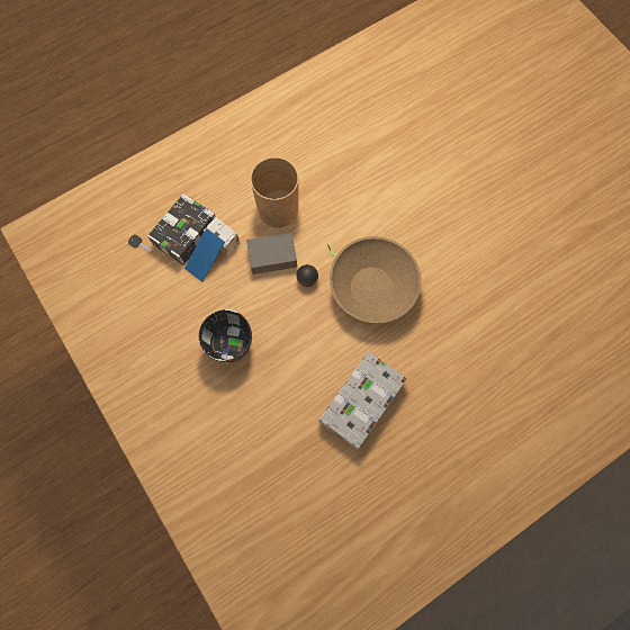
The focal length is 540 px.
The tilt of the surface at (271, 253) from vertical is 90°.
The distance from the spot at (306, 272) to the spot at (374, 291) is 138 millimeters.
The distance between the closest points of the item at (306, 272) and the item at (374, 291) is 30 millimeters.
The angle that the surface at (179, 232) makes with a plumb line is 90°.
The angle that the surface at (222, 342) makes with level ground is 0°.
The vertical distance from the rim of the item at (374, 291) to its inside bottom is 50 millimeters.
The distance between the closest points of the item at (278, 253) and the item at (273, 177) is 28 millimeters.
